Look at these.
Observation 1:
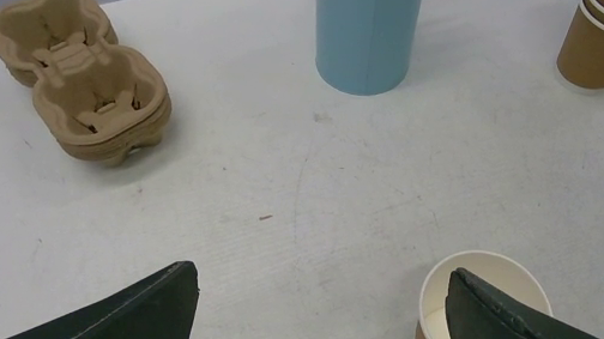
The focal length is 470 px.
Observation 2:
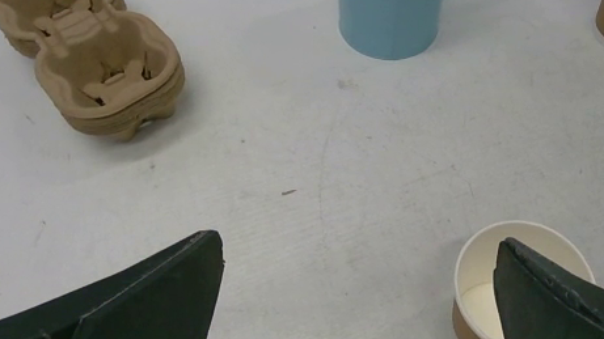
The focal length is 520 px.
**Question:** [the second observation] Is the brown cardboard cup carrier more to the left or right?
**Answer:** Left

